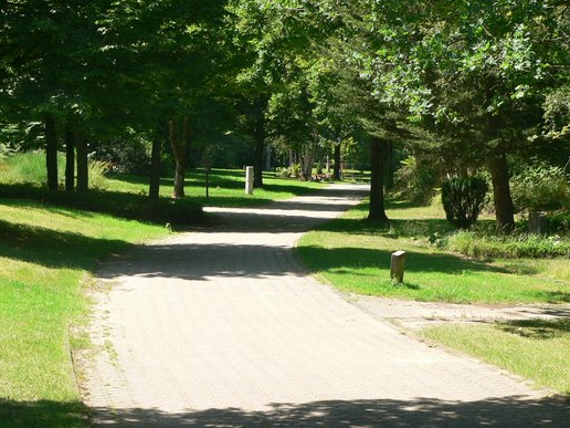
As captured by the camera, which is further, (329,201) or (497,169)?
(329,201)

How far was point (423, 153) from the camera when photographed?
27.1 m

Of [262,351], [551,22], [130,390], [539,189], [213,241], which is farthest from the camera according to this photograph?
[539,189]

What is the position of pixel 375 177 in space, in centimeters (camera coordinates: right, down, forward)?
(319, -129, 3251)

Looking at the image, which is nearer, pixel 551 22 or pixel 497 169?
pixel 551 22

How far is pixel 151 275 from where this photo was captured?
17924 millimetres

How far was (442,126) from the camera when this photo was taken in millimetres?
25428

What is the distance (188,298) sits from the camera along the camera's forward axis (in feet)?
50.4

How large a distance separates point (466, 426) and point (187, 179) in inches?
2124

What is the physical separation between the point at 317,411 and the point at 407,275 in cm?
1086

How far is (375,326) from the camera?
13.3 metres

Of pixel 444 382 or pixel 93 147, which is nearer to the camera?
pixel 444 382

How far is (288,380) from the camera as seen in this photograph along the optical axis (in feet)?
31.7

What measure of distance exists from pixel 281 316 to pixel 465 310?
3.36 metres

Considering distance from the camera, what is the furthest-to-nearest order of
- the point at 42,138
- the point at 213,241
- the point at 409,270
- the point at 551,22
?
the point at 42,138, the point at 213,241, the point at 409,270, the point at 551,22

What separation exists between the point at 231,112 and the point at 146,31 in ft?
82.8

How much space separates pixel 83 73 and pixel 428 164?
13110 millimetres

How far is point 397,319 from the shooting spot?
14068mm

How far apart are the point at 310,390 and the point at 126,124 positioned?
493 inches

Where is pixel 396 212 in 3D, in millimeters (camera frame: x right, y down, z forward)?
(4829, -48, 39974)

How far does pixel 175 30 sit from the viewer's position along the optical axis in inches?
870

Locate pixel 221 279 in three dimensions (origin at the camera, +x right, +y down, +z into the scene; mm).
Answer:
(-1227, 1259, 17708)

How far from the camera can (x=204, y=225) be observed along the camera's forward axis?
3128cm
